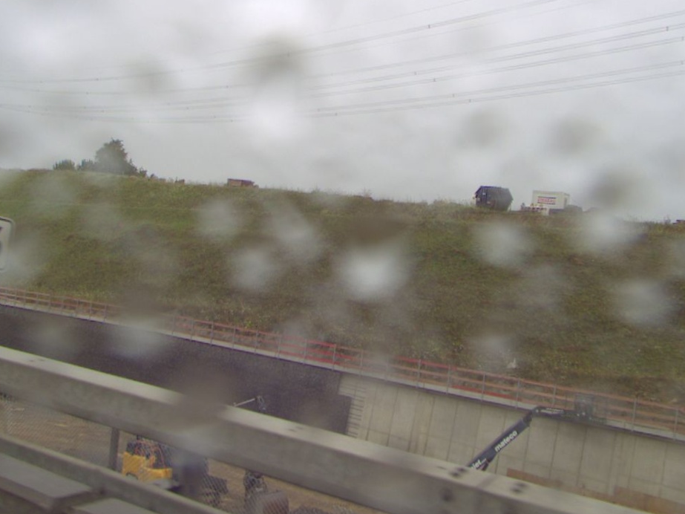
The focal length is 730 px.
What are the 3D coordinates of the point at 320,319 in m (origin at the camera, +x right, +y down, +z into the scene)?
(-1.48, 4.01, 48.72)

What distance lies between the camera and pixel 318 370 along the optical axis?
4328 centimetres

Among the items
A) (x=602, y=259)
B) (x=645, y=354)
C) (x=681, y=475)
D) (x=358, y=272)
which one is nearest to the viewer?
(x=681, y=475)

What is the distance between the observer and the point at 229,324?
51727mm

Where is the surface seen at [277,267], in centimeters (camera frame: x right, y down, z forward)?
(-510, 76, 5695)

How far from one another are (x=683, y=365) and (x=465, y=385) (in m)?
11.0

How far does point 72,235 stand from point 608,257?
1910 inches

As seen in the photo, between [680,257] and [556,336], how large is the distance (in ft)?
34.0

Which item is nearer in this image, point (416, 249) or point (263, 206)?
point (416, 249)

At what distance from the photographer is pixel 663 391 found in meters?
37.4

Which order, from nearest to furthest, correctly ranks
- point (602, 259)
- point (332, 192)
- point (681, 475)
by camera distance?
point (681, 475), point (602, 259), point (332, 192)

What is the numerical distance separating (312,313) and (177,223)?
2507 cm

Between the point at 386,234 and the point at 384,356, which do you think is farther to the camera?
the point at 386,234

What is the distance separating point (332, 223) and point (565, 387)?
2931 cm

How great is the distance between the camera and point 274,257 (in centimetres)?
5849

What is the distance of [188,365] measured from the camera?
4845 cm

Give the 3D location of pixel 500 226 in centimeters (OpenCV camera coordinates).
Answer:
(1148, -211, 5458)

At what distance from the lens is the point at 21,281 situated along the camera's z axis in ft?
10.9

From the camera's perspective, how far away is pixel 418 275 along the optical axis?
51.0 metres

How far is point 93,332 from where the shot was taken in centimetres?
343

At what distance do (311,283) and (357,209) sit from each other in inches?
583

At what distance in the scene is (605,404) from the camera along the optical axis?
35.0 metres

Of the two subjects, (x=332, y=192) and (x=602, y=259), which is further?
(x=332, y=192)
